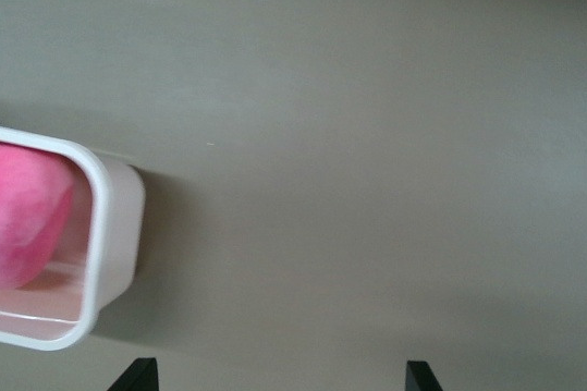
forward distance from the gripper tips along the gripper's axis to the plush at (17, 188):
30.8 centimeters
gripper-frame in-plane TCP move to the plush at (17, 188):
31.3 centimeters to the left, then 5.7 centimeters up
